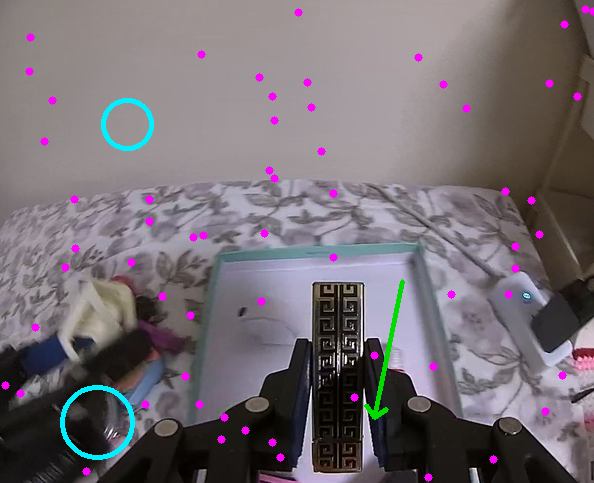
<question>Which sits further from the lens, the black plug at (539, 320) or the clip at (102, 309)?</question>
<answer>the black plug</answer>
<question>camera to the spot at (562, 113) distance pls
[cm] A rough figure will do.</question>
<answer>~32 cm</answer>
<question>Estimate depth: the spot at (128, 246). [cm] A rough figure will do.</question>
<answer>~42 cm</answer>
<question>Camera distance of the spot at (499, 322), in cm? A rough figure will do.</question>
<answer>~27 cm</answer>
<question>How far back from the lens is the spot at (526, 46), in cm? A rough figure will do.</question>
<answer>~27 cm</answer>
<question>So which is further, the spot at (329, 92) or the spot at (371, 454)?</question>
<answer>the spot at (329, 92)</answer>
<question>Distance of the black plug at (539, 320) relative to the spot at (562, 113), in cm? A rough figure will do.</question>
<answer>~36 cm</answer>
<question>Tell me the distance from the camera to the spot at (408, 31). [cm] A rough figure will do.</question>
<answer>~31 cm</answer>
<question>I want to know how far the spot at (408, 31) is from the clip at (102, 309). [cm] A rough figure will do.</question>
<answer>~43 cm</answer>
